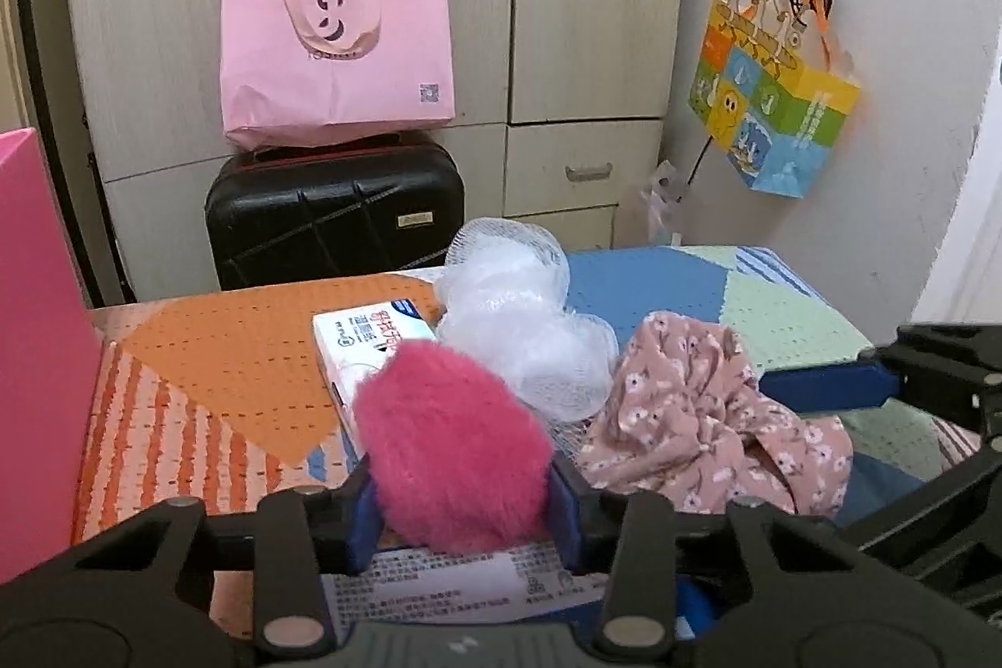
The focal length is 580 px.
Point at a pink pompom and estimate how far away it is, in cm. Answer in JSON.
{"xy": [460, 453], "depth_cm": 13.4}
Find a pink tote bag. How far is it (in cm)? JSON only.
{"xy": [334, 50], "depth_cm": 70.0}
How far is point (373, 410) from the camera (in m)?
0.144
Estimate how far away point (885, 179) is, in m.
0.584
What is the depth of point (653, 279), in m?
0.299
